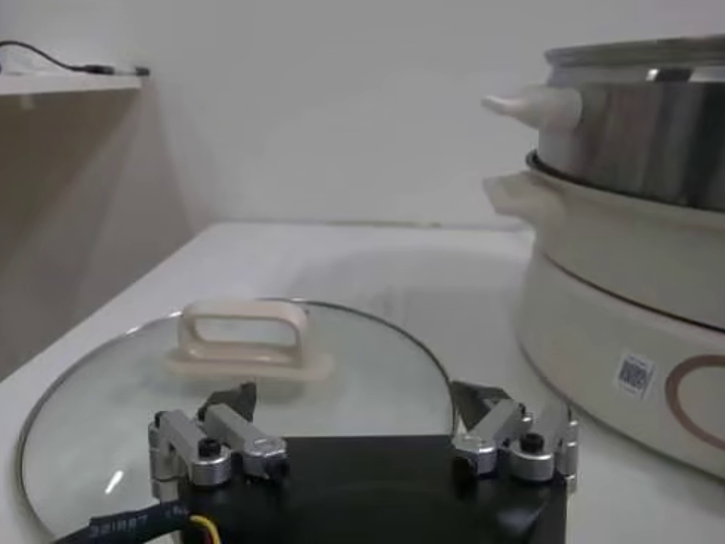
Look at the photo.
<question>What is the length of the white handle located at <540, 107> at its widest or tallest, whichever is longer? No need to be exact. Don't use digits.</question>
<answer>six centimetres</answer>
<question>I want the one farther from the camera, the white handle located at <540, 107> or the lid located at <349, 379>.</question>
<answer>the lid</answer>
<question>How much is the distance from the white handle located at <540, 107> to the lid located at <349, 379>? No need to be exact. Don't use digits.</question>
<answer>twenty-two centimetres</answer>
